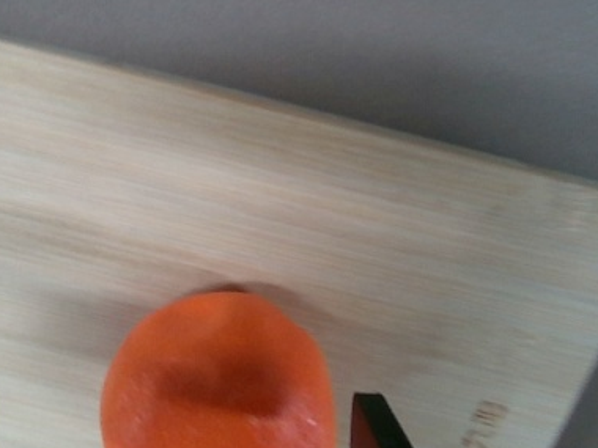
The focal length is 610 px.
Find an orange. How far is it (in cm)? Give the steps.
Pixel: (219, 414)
Edges: (101, 413), (334, 413)
Span in pixels = 334 - 101 = 233 px
Actual span: about 7.0 cm
Depth = focal length * actual span / span in pixels = 610 * 7.0 / 233 = 18.3 cm
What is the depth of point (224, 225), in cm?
20.8
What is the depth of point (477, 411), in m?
0.222
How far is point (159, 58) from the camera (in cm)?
20.6
